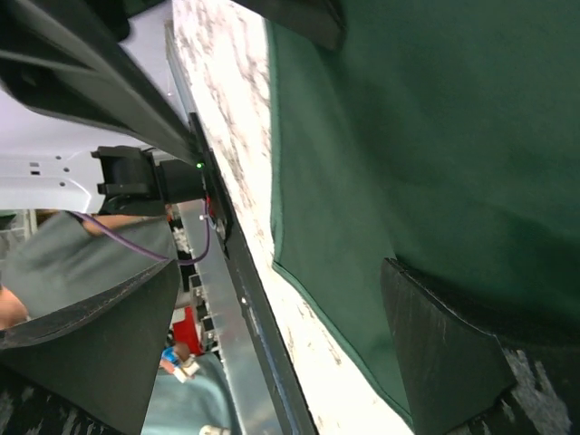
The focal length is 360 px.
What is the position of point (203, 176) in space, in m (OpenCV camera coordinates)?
(-0.123, -0.059, 0.490)

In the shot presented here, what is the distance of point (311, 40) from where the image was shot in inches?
6.60

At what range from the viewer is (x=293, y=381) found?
0.364m

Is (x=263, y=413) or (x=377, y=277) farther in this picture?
(x=263, y=413)

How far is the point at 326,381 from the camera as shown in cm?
27.5

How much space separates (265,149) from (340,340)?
15.6 centimetres

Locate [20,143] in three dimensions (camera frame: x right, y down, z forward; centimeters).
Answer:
(-51.7, -14.4, 66.7)

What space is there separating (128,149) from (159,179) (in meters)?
0.054

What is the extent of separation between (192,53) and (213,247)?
31.4 centimetres

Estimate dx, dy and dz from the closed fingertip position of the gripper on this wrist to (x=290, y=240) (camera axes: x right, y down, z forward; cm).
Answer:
(0.4, -0.4, 12.0)

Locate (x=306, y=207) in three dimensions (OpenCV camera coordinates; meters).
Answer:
(0.009, -0.008, 0.233)

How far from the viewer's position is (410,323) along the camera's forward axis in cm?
11.3

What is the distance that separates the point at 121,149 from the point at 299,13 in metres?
0.359

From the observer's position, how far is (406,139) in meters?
0.137

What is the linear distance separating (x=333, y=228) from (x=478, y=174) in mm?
103

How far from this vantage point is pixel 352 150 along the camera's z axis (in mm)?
171

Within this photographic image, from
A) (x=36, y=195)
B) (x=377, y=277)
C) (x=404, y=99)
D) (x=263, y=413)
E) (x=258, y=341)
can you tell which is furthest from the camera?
(x=263, y=413)

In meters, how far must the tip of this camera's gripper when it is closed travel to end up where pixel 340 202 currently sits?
0.061

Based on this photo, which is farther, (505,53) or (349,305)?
(349,305)

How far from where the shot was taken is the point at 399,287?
4.88 inches

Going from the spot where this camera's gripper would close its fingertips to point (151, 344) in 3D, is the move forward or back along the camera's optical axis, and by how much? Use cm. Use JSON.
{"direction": "back", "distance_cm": 2.9}

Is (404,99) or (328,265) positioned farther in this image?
(328,265)

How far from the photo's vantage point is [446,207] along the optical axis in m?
0.126

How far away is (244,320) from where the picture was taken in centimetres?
51.4

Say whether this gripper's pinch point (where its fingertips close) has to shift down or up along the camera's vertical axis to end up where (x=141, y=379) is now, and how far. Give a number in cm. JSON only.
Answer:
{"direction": "down", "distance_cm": 3.1}

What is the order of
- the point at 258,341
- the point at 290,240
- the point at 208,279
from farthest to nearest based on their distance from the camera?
1. the point at 208,279
2. the point at 258,341
3. the point at 290,240

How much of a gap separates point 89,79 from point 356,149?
11.2 centimetres
